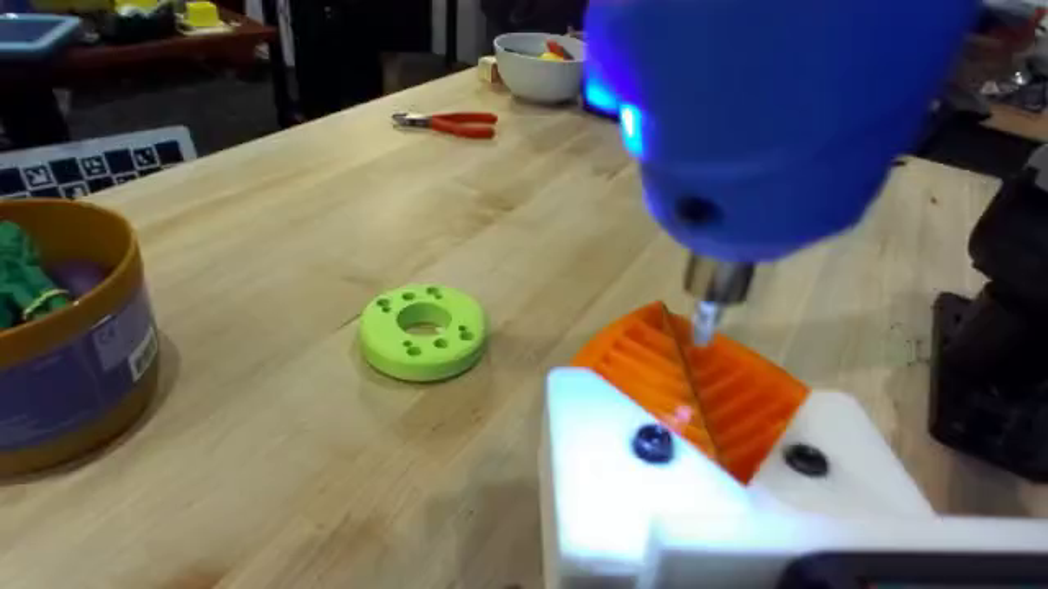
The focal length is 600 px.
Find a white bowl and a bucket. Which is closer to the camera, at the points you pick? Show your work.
White bowl: at (541, 64), depth ~ 81.6 cm
Bucket: at (74, 350), depth ~ 29.0 cm
Depths: 29.0 < 81.6
Answer: bucket
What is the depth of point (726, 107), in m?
0.075
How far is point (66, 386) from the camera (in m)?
0.295
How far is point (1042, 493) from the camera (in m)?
0.367
